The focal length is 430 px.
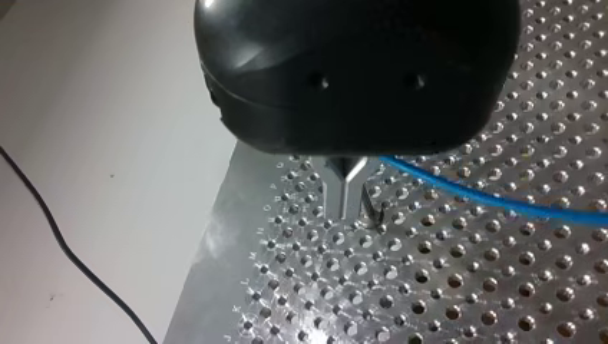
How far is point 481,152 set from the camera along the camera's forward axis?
0.311 m

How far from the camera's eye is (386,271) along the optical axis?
290 millimetres

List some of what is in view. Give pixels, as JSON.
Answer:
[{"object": "blue cable", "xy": [488, 199]}]

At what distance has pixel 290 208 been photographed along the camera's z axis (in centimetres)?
33.8

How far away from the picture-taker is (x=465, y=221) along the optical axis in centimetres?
29.1

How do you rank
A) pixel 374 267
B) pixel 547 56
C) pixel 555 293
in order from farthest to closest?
pixel 547 56 > pixel 374 267 > pixel 555 293

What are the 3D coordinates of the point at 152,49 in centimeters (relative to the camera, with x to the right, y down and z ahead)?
(-60.4, -52.7, 169.2)

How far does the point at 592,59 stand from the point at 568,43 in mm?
24

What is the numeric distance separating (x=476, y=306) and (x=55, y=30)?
7.359ft

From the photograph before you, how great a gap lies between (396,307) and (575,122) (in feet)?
0.590

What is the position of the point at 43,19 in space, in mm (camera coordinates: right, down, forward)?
(-1244, -781, 2045)

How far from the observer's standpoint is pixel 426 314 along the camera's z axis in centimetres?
26.8

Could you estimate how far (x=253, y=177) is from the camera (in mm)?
363

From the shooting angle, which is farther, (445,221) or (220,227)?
(220,227)

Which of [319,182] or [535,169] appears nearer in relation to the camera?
[535,169]

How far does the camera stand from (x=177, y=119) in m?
1.455

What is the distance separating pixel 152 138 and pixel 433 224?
51.38 inches

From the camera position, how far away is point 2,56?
196.5 centimetres
